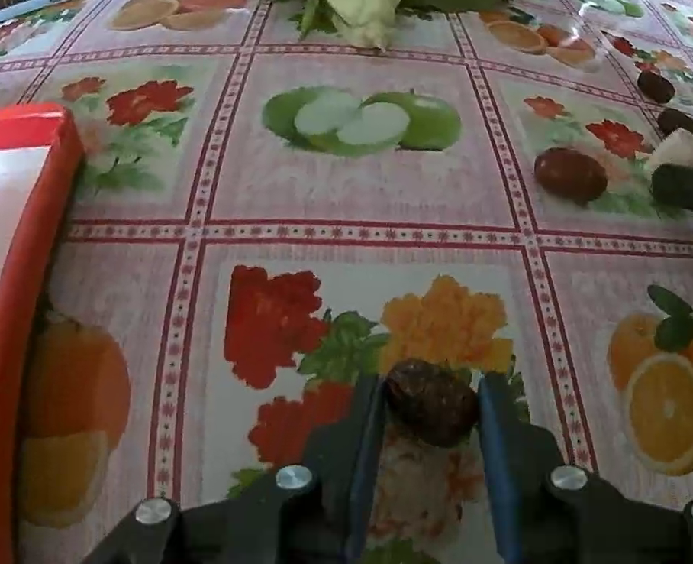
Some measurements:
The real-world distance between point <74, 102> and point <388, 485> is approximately 215mm.
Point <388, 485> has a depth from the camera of 116mm.
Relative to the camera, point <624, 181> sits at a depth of 191mm.
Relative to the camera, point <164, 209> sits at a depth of 160mm.
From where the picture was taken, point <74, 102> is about 191mm away.
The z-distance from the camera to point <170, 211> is 160mm.
